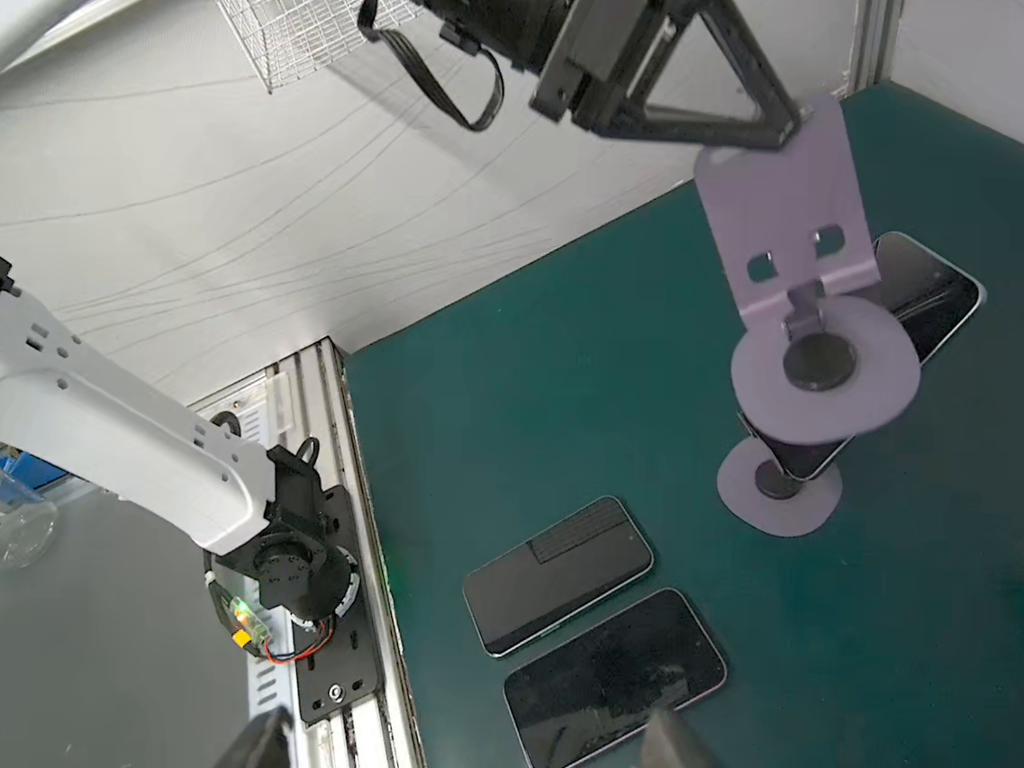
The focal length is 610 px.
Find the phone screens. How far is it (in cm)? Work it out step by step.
Pixel: (561, 575)
Endpoints: (474, 622), (637, 526)
Size in pixels = √((637 − 474)² + (622 − 526)²) = 189 px
Physical size ≈ 14.9 cm
Distance from the camera = focal length × physical size ÷ size in pixels = 610 × 14.9 ÷ 189 = 48.1 cm
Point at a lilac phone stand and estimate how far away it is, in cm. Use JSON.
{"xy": [784, 194], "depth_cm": 26.4}
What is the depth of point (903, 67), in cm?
70.7
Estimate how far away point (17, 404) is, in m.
0.308
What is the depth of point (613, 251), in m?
0.699
